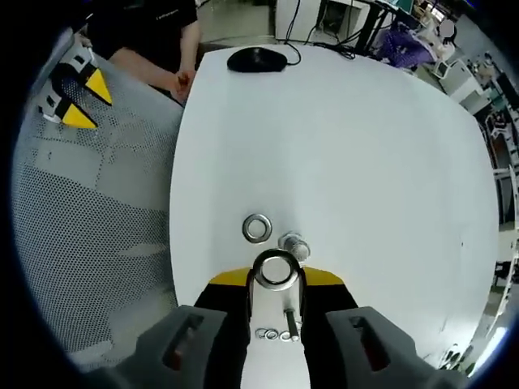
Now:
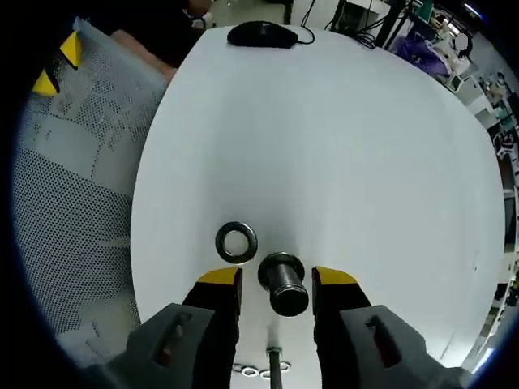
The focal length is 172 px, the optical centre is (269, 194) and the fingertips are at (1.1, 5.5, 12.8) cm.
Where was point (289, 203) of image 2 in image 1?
[291, 197]
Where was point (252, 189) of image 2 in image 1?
[264, 190]
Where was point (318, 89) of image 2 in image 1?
[306, 108]
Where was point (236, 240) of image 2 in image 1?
[257, 227]
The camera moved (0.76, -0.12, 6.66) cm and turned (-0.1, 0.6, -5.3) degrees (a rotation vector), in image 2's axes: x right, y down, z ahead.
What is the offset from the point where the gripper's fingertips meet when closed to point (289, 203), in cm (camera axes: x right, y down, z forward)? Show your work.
Match in image 1: (291, 197)
Lens distortion: small
Without the rotation = (291, 197) rotated by (0.1, -0.6, 5.3) degrees = (289, 199)
Disparity in y = 199 - 203 = -4 px, too small to triangulate
Depth by eye ≈ 15.1 cm
Right of the camera = (x - centre x) × depth / focal length = (289 - 269) × 15.1 / 172 = 1.8 cm
Down from the camera = (y - centre y) × depth / focal length = (203 - 194) × 15.1 / 172 = 0.8 cm
Offset = (right, down, depth) - fingertips = (1.8, 0.8, 15.1) - (1.1, 5.5, 12.8) = (0.7, -4.7, 2.3) cm
Would closing now pinch that exact spot? no
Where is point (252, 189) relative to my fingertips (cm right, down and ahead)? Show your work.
Match in image 1: (264, 190)
Lens distortion: small
Without the rotation = (264, 190) rotated by (0.1, -0.6, 5.3) degrees = (263, 189)
Disparity in x = 263 - 252 = 11 px
Pixels from centre = 263 - 269 = -6 px
Depth = (focal length × move right - pixels from centre × move ahead) / disparity = (172 × 0.76 - (-6) × 6.66) / 11 = (130.72 - (-39.96)) / 11 = 170.68 / 11 = 15.5 cm
Right of the camera = (x - centre x) × depth / focal length = (252 - 269) × 15.5 / 172 = -1.5 cm
Down from the camera = (y - centre y) × depth / focal length = (189 - 194) × 15.5 / 172 = -0.5 cm
Offset = (right, down, depth) - fingertips = (-1.5, -0.5, 15.5) - (1.1, 5.5, 12.8) = (-2.6, -6.0, 2.7) cm
Would closing now pinch that exact spot? no
